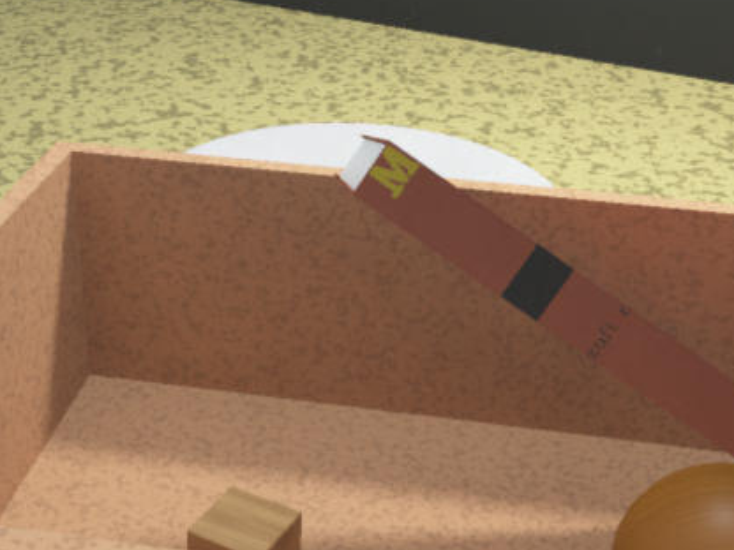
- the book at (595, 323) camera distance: 0.351 metres
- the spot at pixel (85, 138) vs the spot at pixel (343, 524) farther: the spot at pixel (85, 138)
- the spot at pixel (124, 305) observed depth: 0.543 metres
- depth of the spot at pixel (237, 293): 0.531 metres
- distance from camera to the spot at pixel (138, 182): 0.512 metres
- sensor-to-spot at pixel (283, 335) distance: 0.539 metres
